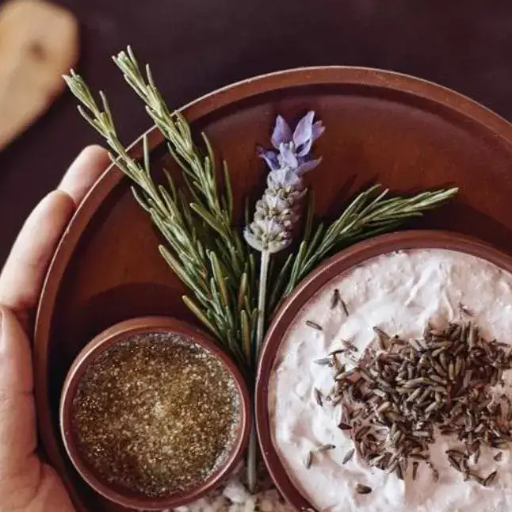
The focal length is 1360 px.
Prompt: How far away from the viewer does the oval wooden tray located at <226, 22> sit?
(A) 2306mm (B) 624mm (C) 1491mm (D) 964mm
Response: B

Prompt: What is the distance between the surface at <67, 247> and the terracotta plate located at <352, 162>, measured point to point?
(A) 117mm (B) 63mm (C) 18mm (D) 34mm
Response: A

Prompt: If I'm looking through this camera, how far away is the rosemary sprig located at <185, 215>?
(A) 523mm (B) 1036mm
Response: A

